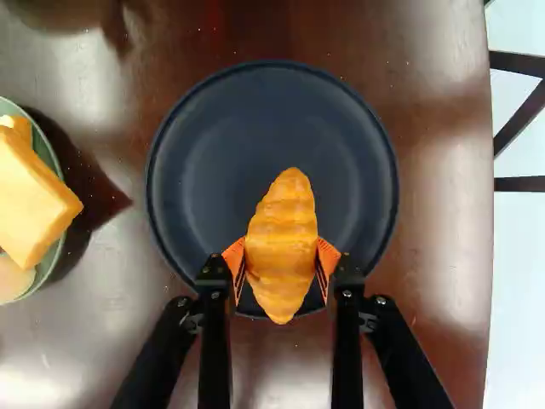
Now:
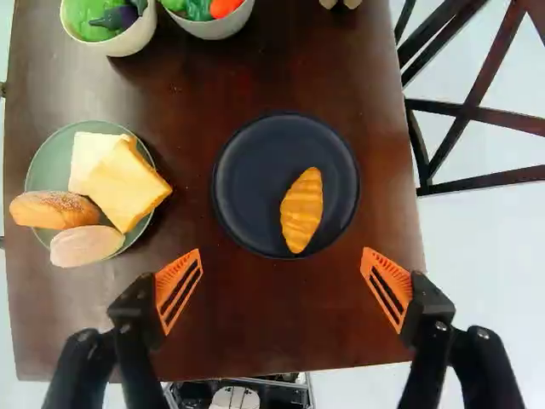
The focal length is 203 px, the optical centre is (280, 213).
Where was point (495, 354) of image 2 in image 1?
on the gripper
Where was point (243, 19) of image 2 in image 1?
out of view
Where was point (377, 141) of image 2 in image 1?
[431, 108]
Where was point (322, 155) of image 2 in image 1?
[328, 135]
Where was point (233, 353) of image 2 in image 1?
out of view
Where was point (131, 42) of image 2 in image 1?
out of view
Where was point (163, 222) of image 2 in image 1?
[86, 248]
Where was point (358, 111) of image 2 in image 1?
[399, 52]
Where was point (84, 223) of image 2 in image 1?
out of view
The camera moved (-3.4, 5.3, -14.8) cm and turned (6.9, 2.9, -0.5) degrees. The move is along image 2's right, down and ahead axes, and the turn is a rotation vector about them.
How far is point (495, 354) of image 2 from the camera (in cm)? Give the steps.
Match in image 1: it moves with the camera, so can't triangulate
Estimated depth ~ 8.8 cm
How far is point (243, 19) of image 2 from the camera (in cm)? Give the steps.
Match in image 1: out of view, so can't triangulate
Estimated depth ~ 33.9 cm
